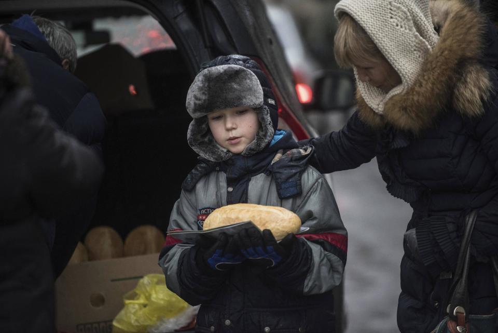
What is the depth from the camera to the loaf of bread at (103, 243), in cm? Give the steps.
Edges: (84, 243), (123, 243)
Actual size parallel to the image plane ≈ 20.7 cm
Apparent size = 123 - 84 = 39 px
Focal length ≈ 1580 px
Distance from the camera = focal length · actual size / apparent size = 1580 · 20.7 / 39 = 838.6 cm
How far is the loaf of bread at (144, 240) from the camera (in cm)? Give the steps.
Edges: (124, 241), (164, 241)
Actual size parallel to the image plane ≈ 21.5 cm
Apparent size = 164 - 124 = 40 px
Distance from the camera = focal length · actual size / apparent size = 1580 · 21.5 / 40 = 849.2 cm
